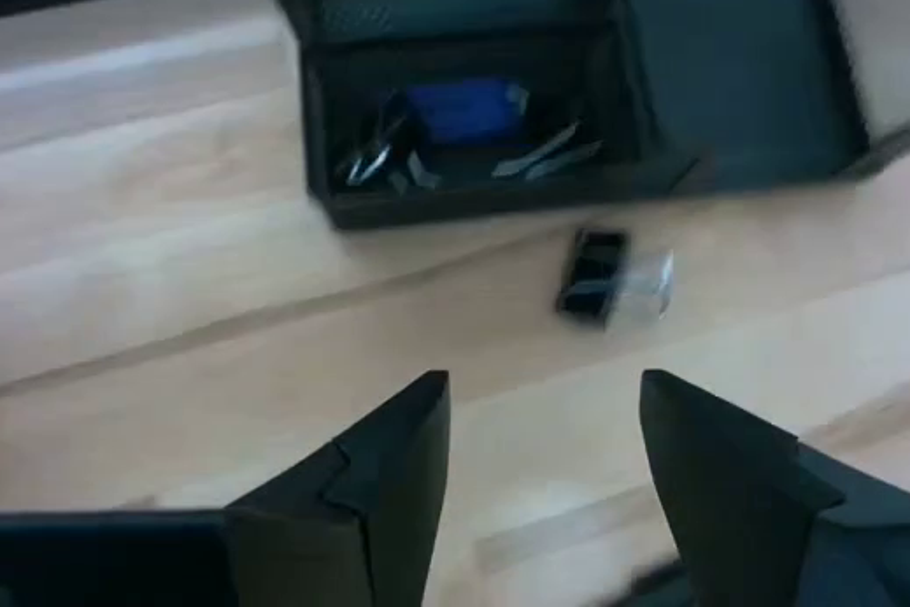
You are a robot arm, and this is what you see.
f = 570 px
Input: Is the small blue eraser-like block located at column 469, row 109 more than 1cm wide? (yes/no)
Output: Yes.
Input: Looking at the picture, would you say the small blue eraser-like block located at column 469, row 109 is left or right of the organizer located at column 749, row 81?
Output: Left.
